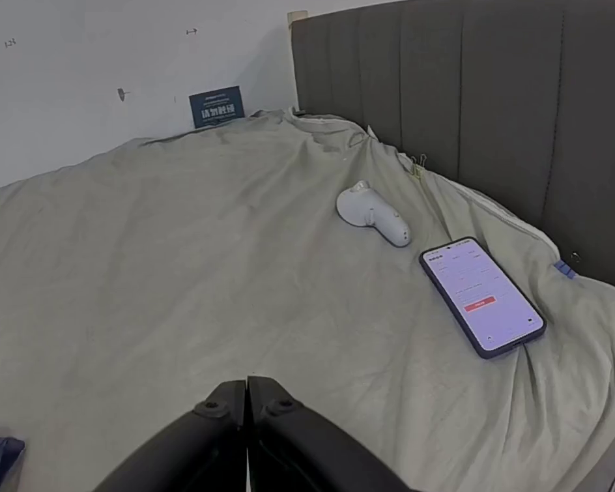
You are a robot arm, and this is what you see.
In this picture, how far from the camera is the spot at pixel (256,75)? 1.171m
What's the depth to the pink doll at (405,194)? no pink doll visible
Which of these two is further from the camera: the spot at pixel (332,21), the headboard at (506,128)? the spot at pixel (332,21)
